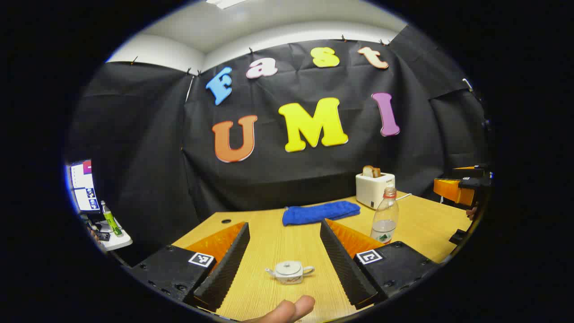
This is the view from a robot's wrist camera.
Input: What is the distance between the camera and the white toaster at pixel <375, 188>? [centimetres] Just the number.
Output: 49.9
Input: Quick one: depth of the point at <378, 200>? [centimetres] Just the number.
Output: 47.7
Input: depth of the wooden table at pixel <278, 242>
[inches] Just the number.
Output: 15.5
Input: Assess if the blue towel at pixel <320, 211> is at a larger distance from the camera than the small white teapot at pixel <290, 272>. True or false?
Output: true
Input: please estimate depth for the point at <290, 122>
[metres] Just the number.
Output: 0.728
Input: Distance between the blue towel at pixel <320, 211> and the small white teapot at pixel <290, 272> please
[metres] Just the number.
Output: 0.378
